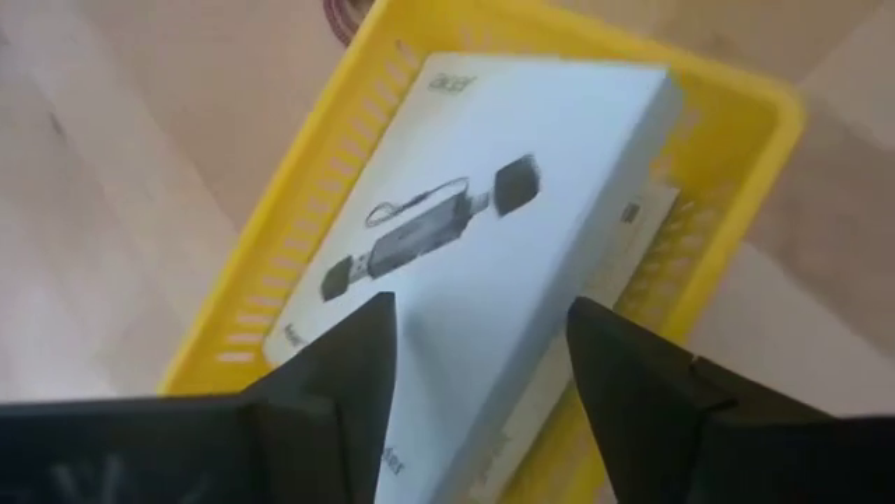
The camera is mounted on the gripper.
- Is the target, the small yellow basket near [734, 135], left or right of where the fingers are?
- The answer is right.
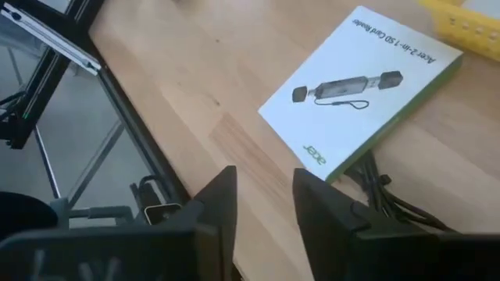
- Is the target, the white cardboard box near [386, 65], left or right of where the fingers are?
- The answer is right.
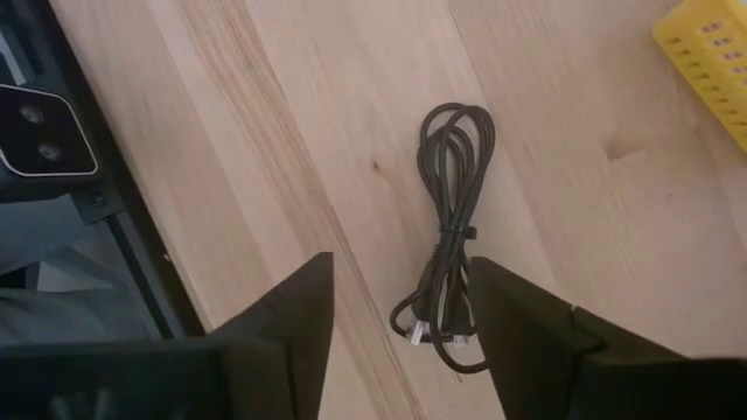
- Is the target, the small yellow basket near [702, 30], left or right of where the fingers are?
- The answer is right.
